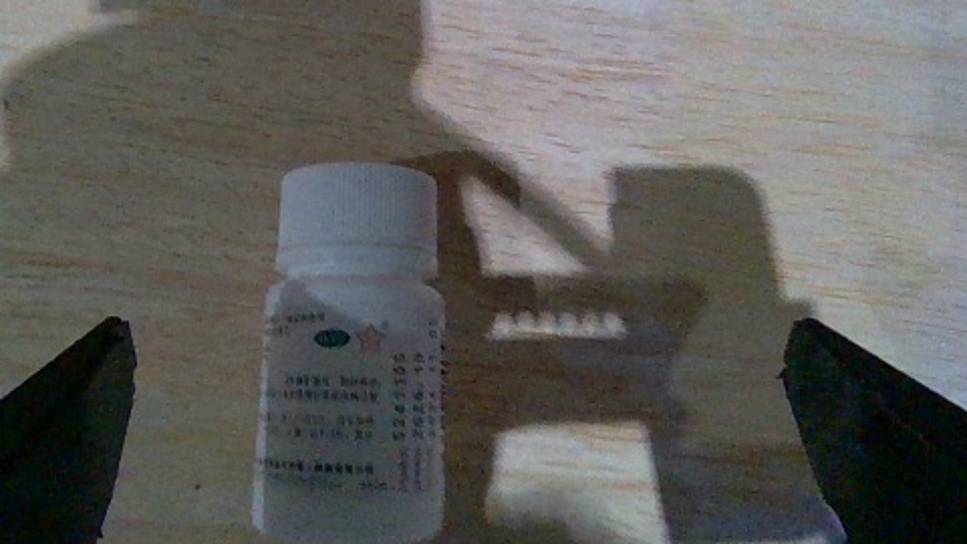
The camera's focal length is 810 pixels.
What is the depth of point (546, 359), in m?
0.146
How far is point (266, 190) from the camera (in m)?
0.153
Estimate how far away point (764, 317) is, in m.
0.148
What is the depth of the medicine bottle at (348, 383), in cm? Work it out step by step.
Real span ≈ 5.5 cm
Opposite edges: (348, 164), (348, 542)
Span in pixels = 542 - 164 = 378 px
Distance = focal length × real span / span in pixels = 810 × 5.5 / 378 = 11.8 cm
